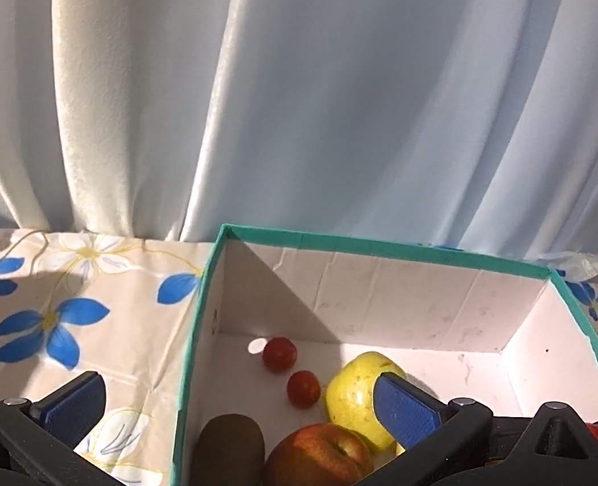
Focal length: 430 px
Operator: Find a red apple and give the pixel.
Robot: (322, 458)
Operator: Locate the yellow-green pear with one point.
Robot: (354, 390)
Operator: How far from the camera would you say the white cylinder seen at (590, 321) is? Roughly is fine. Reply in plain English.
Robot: I don't see the white cylinder anywhere in the frame.
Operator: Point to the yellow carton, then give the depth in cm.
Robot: I can't spot any yellow carton.
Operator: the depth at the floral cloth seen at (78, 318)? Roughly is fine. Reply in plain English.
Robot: The floral cloth seen at (78, 318) appears at a camera distance of 33 centimeters.
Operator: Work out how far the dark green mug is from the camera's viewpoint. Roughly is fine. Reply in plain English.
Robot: I can't see the dark green mug here.
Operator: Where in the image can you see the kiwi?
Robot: (229, 449)
